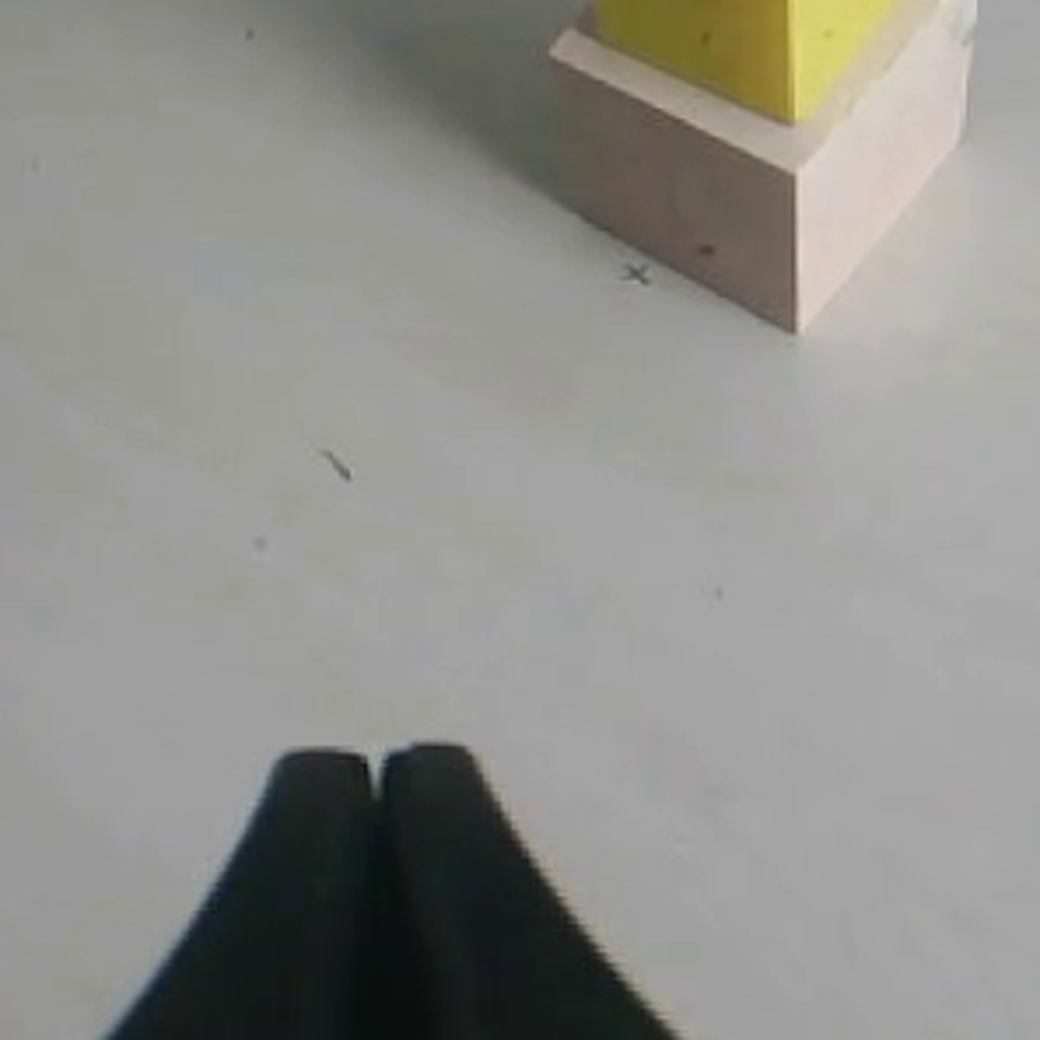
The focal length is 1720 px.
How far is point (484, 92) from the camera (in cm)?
56.2
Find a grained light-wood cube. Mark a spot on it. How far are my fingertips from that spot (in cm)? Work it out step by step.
Where the fingertips would meet: pixel (376, 883), depth: about 12.0 cm
Grained light-wood cube: pixel (754, 204), depth: about 45.3 cm
Ahead = object depth - fingertip depth = 45.3 - 12.0 = 33.3 cm
Right of the fingertips: about 10.4 cm
Down from the fingertips: about -8.5 cm
Total distance = sqrt(ahead^2 + right^2 + down^2) = sqrt(33.3^2 + 10.4^2 + (-8.5)^2) = 35.9 cm
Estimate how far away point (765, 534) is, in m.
0.467
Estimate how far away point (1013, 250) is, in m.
0.492
